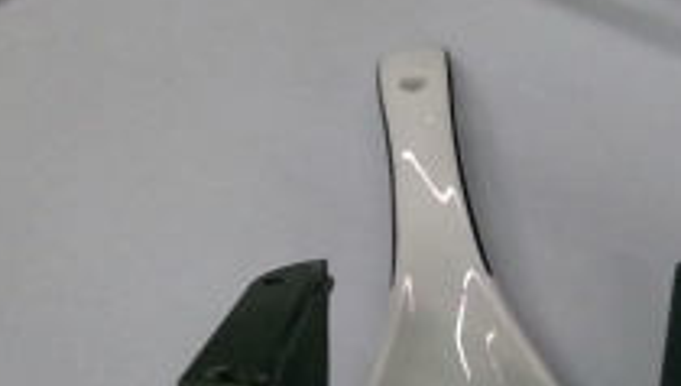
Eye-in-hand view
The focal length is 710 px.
Are the camera and the spot at (575, 212) separated by more than 0.34 meters?
no

The spot at (390, 228) — depth? Use a full sentence.
The estimated depth of the spot at (390, 228) from the camera is 0.146 meters.

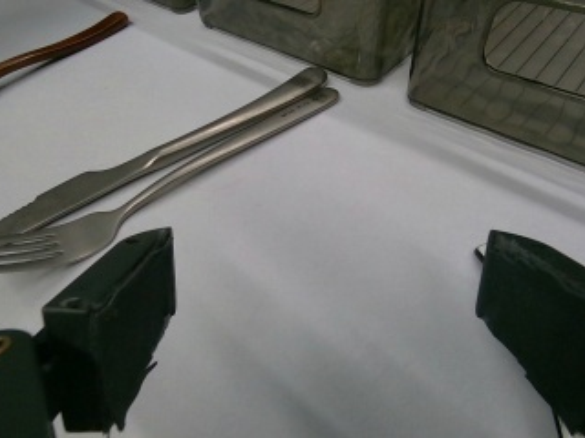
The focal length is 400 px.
Are the camera and the spot at (432, 234) separated by more than 0.07 meters?
yes

The spot at (108, 380) — depth? Use a full sentence.
The estimated depth of the spot at (108, 380) from the camera is 0.063 meters.

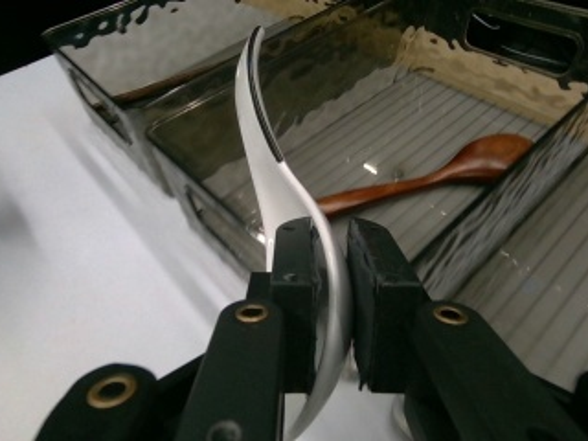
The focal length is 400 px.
Are the camera and the spot at (46, 361) separated by more than 0.1 meters?
yes

The spot at (131, 267) — depth? Use a full sentence.
The estimated depth of the spot at (131, 267) from the camera is 0.249 meters.

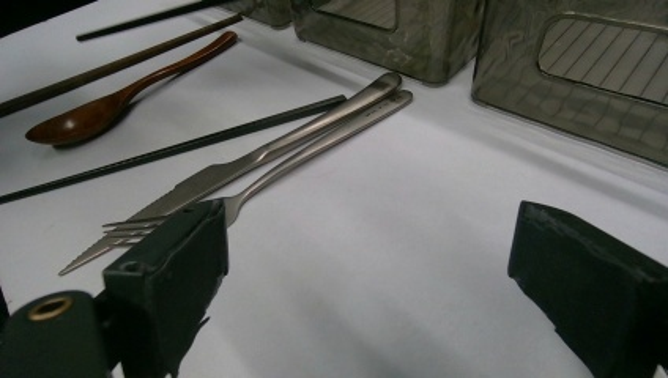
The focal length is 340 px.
Are the camera and the spot at (463, 263) separated by more than 0.3 meters?
no

The spot at (621, 208) — depth? Use a full sentence.
The estimated depth of the spot at (621, 208) from the camera is 0.154 meters.

